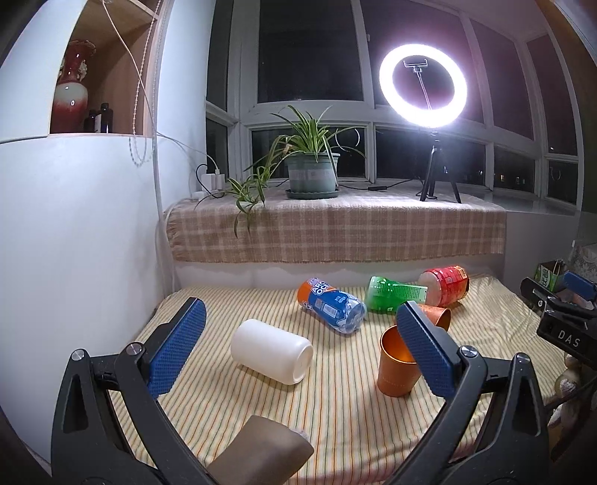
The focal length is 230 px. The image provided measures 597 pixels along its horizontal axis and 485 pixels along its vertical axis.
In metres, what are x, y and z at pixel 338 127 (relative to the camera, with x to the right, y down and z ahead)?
(0.216, -0.590, 1.142)

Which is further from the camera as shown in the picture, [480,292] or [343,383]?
[480,292]

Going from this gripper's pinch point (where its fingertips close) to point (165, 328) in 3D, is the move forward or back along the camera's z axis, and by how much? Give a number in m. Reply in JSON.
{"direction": "back", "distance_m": 0.052}

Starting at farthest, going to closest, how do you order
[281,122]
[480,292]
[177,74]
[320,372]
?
[281,122] > [177,74] > [480,292] > [320,372]

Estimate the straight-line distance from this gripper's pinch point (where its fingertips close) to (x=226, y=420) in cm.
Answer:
22.5

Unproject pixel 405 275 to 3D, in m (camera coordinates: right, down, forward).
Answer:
(0.267, 0.099, 0.525)

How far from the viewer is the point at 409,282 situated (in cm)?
52.9

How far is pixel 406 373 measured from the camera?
20.5 centimetres

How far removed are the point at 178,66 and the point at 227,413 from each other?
0.83m

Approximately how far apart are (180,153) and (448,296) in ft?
2.52

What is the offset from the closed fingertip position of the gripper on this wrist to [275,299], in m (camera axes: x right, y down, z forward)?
(-0.053, 0.105, 0.365)

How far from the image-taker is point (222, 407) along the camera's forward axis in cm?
22.3

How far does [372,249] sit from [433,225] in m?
0.17

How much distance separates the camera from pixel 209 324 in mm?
401

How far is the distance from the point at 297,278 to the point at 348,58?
4.071ft

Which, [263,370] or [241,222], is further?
[241,222]

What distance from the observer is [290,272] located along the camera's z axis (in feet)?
1.78

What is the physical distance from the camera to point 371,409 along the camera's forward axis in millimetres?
218

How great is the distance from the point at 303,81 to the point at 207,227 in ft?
3.41

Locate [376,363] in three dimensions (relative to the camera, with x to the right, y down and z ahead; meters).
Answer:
(0.118, 0.193, 0.296)

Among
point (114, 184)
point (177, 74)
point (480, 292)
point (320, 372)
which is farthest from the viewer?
point (177, 74)

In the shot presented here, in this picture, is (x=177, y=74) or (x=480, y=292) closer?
(x=480, y=292)

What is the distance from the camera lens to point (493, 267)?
51.0 centimetres

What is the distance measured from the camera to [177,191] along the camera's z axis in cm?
58.8

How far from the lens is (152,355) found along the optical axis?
0.06 meters

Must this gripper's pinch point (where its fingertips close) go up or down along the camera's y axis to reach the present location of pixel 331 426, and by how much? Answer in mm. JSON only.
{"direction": "down", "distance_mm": 190}

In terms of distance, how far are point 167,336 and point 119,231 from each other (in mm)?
444
